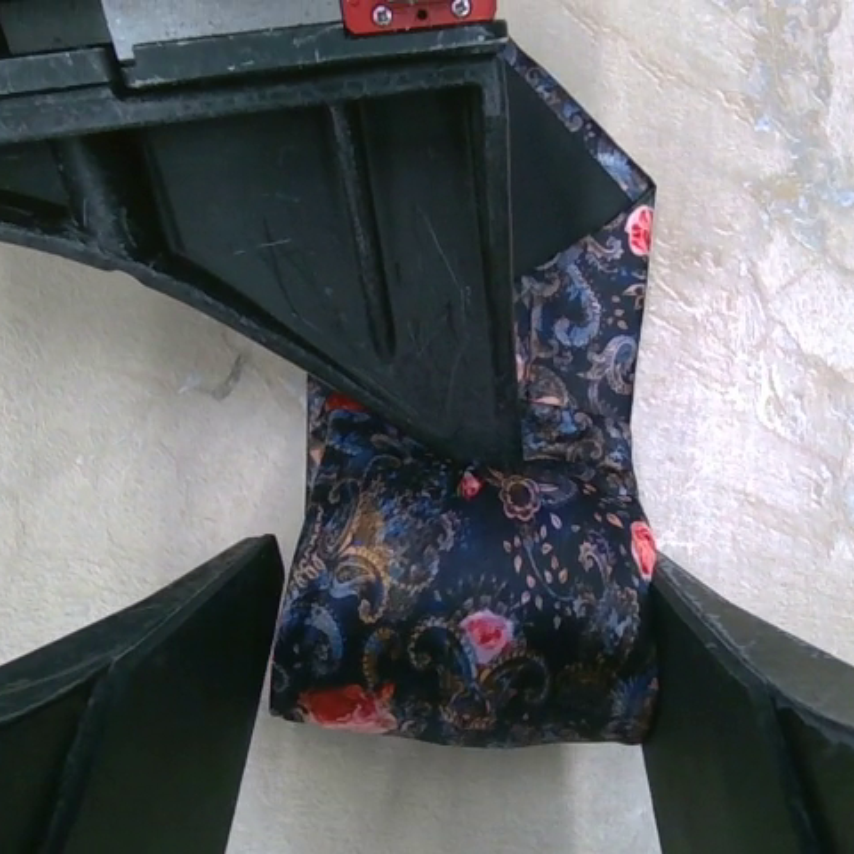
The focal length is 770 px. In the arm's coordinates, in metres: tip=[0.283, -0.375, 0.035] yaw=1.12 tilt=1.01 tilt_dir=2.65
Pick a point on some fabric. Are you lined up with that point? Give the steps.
Fabric: pixel (467, 630)
Spot straight below the gripper: (447, 556)
Offset right in the image ≈ 0.003 m
Offset up in the image ≈ -0.012 m
Image right, in the arm's axes = (cos(yaw), sin(yaw)) = (cos(1.12), sin(1.12)) = (0.436, 0.900)
Image up, in the arm's axes = (-sin(yaw), cos(yaw)) = (-0.900, 0.436)
Move = offset right × image right + offset up × image up = 0.003 × (0.436, 0.900) + (-0.012) × (-0.900, 0.436) = (0.012, -0.003) m
Goal = tip + move = (0.283, -0.375) + (0.012, -0.003) = (0.295, -0.378) m
Distance to move = √(0.012² + (-0.003)²) = 0.012 m
Lined up (within 0.02 m)? 0.012 < 0.02, so yes
